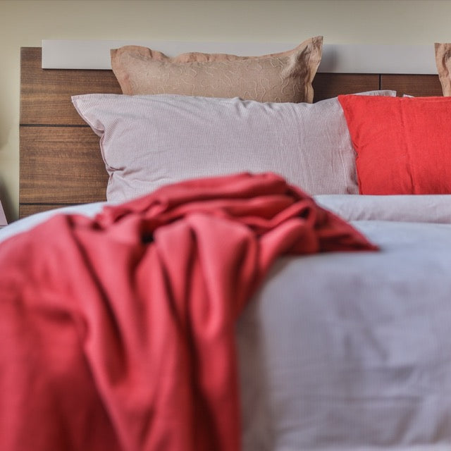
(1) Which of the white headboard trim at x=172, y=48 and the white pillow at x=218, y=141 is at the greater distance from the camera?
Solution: My answer is the white headboard trim.
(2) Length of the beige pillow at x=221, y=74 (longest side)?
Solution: Somewhere around 0.54 meters.
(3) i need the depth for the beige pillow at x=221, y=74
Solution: 2.54 meters.
